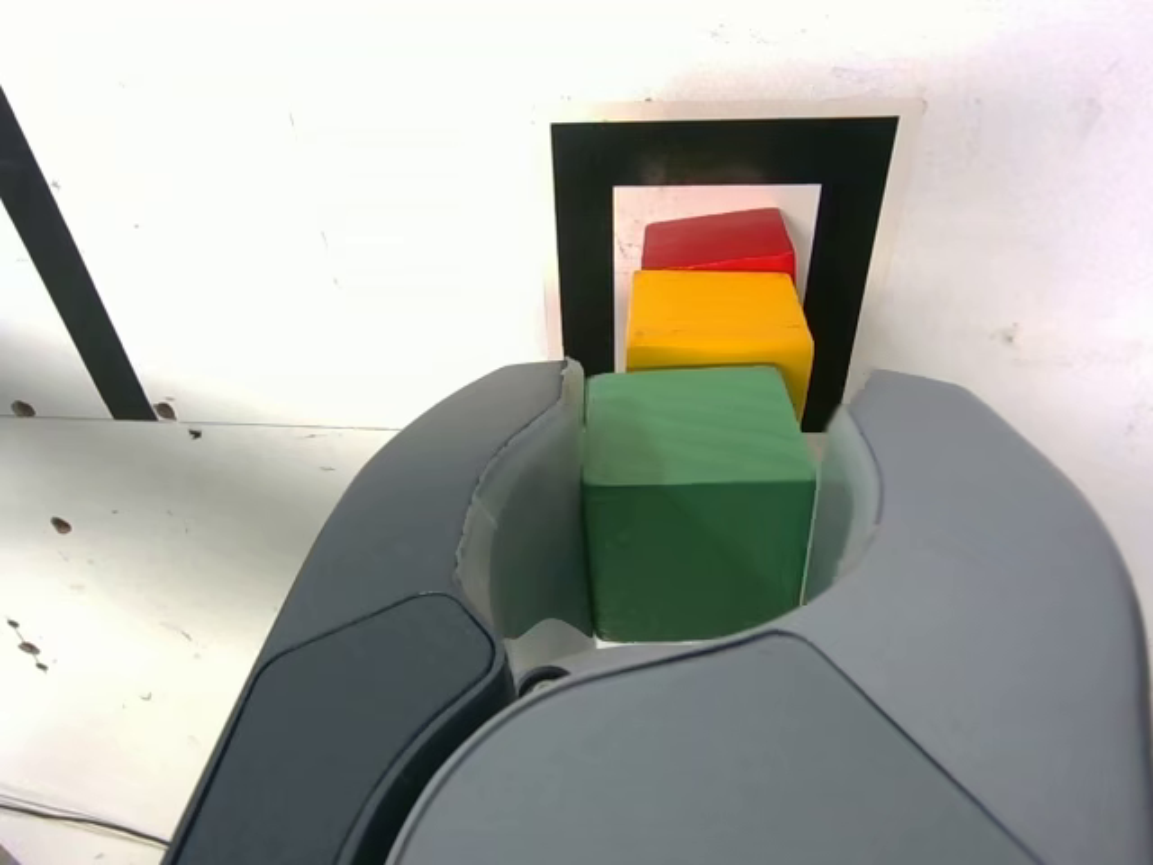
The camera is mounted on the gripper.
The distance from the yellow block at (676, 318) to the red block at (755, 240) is 46 millimetres.
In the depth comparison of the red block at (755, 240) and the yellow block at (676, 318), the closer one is the yellow block.
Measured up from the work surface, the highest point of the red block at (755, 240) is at 39 millimetres.
